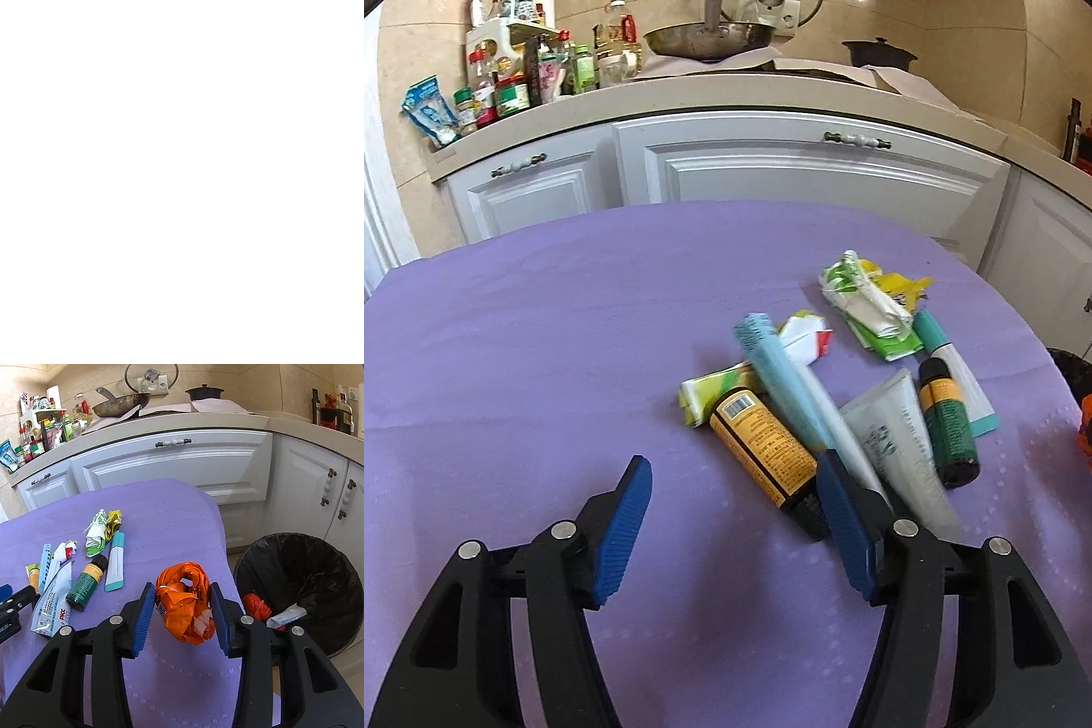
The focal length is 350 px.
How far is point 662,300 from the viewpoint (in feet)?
0.75

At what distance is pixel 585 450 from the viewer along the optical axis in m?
0.15

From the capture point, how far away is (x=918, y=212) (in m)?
0.55

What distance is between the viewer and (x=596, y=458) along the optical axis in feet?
0.48

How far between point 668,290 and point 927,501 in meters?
0.20

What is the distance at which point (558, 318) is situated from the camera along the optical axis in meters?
0.22

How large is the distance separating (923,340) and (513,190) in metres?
0.69

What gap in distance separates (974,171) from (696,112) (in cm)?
53.7

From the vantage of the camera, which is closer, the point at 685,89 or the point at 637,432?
the point at 637,432

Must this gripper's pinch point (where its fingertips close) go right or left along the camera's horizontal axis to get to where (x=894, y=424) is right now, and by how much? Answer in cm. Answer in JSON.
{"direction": "right", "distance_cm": 6.5}

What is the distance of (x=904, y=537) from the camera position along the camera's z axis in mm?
67

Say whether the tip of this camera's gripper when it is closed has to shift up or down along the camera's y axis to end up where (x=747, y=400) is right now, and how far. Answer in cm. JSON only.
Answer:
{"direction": "up", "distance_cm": 2.4}

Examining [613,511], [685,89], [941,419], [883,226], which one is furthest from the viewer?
[685,89]

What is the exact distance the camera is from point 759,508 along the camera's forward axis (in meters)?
0.13

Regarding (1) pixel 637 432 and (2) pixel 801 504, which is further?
(1) pixel 637 432

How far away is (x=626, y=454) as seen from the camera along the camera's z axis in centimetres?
14.7

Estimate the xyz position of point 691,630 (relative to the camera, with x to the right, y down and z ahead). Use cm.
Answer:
(-1.3, 9.4, 9.4)

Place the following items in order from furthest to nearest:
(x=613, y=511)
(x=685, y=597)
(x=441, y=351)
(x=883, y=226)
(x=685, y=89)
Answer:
(x=685, y=89), (x=883, y=226), (x=441, y=351), (x=685, y=597), (x=613, y=511)

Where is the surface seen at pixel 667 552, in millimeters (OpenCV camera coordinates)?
(-24, 72, 116)

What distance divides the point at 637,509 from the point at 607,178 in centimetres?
58.9

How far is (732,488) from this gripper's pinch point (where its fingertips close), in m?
0.01

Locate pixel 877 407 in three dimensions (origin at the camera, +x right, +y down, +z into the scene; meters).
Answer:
(0.062, 0.018, 0.134)

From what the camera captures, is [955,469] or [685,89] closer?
[955,469]

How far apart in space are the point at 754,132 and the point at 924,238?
1.023 ft

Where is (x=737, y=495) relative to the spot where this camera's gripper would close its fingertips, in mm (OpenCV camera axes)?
(2, 14, 4)

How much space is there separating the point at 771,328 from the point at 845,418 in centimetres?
5.4

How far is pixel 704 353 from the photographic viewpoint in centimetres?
19.2
